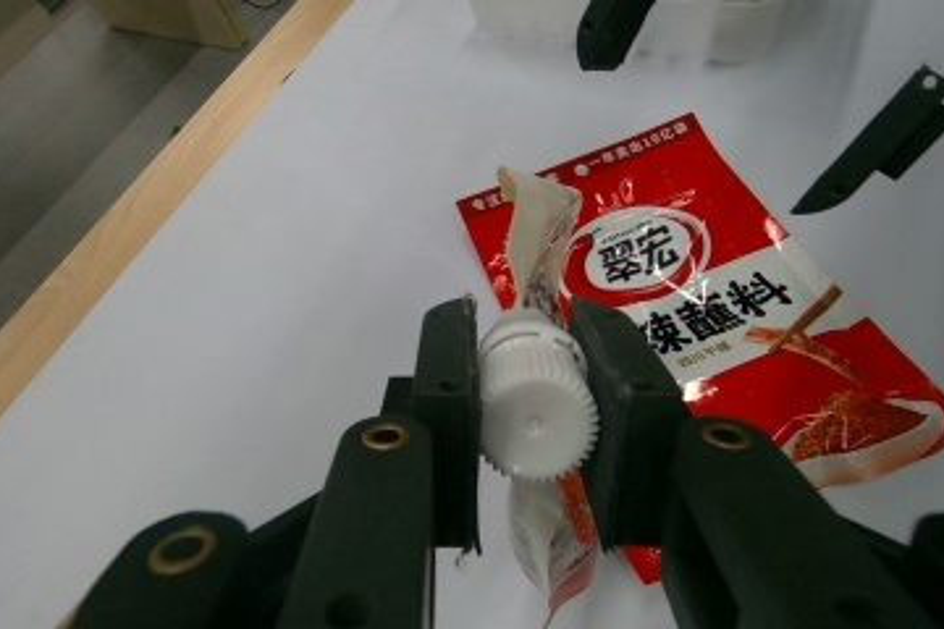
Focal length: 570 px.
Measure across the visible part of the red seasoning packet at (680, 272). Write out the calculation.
Real size ≈ 21.9 cm
Edge pixels: (579, 159), (866, 478)
Apparent size = sqrt((866 - 579)^2 + (478 - 159)^2) = 429 px
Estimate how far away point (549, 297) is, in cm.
12.2
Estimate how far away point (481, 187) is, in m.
0.367
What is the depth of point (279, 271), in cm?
36.5
